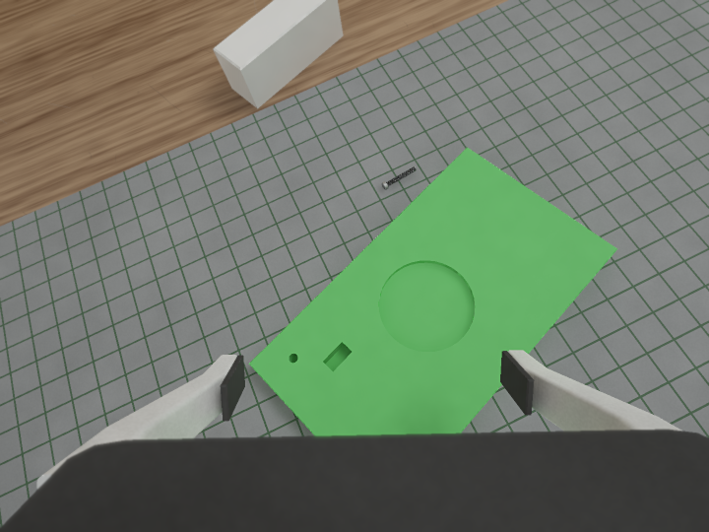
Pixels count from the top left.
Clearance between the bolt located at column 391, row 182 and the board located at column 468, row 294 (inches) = 0.6
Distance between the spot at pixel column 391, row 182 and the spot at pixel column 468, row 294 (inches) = 3.1
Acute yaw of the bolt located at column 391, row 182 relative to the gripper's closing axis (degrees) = 29
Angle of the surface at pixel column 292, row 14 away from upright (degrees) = 90
